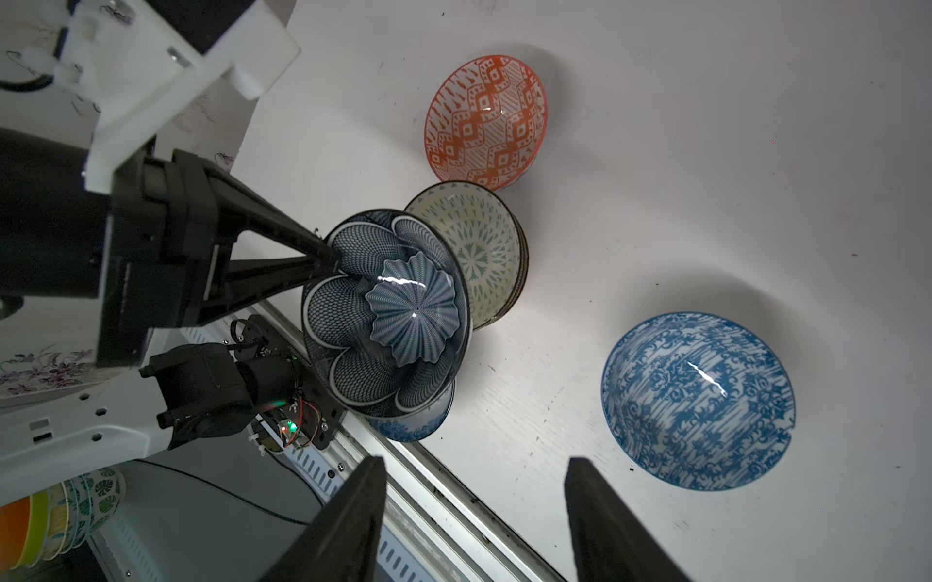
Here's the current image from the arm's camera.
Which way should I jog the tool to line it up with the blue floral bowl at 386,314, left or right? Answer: left
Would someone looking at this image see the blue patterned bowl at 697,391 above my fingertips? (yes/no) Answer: yes
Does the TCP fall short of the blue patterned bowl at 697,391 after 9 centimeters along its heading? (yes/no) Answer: yes
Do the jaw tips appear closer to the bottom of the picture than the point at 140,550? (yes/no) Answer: no
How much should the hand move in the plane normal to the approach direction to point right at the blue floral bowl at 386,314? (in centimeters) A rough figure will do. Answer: left: 6 centimeters, then down: 3 centimeters
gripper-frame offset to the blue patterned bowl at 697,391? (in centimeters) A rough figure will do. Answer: right: 19 centimeters, then down: 10 centimeters, then forward: 14 centimeters
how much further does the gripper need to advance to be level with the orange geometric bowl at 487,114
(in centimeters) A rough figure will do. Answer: 31 centimeters
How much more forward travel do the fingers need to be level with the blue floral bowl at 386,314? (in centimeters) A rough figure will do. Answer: 14 centimeters
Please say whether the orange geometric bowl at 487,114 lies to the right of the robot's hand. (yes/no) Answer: yes
